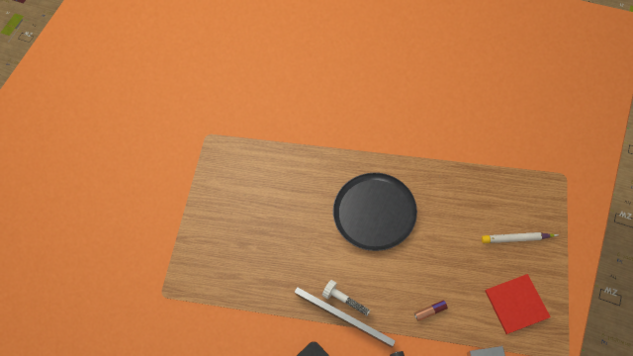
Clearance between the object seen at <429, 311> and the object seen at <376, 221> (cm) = 10.6 cm
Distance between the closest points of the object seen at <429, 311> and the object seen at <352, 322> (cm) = 4.8 cm
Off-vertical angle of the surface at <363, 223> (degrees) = 90°
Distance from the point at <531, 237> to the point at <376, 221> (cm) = 24.6 cm
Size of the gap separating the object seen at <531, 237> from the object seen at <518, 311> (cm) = 5.3 cm
